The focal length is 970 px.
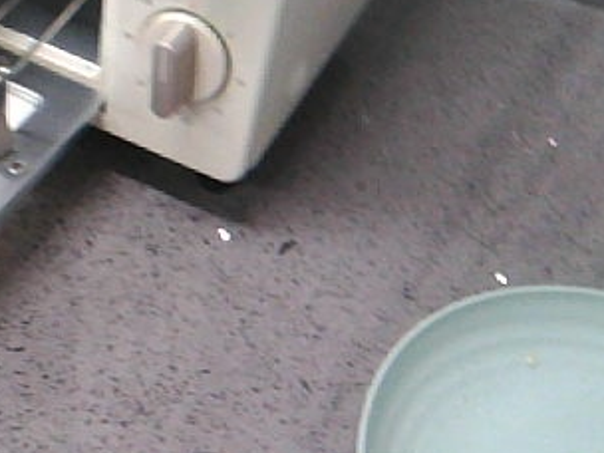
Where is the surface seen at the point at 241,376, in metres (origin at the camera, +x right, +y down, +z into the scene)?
(-0.022, 0.056, 0.359)

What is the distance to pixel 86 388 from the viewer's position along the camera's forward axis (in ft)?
1.112

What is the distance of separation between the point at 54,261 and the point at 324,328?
11.1cm

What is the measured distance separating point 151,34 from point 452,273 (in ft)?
0.538

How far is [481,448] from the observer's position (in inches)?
13.96

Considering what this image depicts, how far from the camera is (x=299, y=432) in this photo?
13.67 inches

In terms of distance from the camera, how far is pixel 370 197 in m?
0.450

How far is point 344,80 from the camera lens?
512 mm

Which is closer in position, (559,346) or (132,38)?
(132,38)

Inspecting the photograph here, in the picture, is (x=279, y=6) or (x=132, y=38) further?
(x=132, y=38)

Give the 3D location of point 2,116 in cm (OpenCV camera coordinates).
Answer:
(-11.1, -4.1, 35.4)

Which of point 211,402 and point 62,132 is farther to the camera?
point 62,132

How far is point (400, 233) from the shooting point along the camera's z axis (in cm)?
43.6

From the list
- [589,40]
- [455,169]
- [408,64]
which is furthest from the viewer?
[589,40]

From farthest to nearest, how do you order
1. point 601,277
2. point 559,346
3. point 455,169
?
point 455,169
point 601,277
point 559,346

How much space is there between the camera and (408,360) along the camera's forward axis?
1.163ft

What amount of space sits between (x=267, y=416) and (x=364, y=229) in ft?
0.376

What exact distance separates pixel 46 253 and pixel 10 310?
3.3 centimetres

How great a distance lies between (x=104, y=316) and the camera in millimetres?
364

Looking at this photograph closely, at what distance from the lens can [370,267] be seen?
1.366ft

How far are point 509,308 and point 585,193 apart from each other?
0.125 meters

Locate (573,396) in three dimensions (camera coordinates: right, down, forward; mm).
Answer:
(102, 65, 382)

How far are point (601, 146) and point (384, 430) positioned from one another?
243mm
